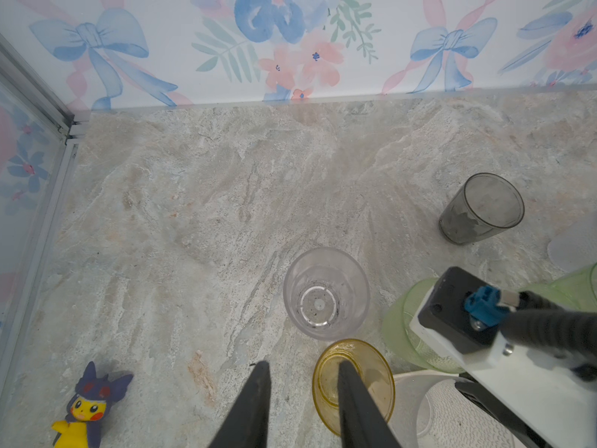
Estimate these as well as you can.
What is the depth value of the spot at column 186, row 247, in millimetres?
About 351 millimetres.
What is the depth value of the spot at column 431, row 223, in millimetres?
About 374 millimetres.
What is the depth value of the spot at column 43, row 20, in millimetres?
About 357 millimetres.
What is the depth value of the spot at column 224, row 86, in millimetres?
About 461 millimetres.
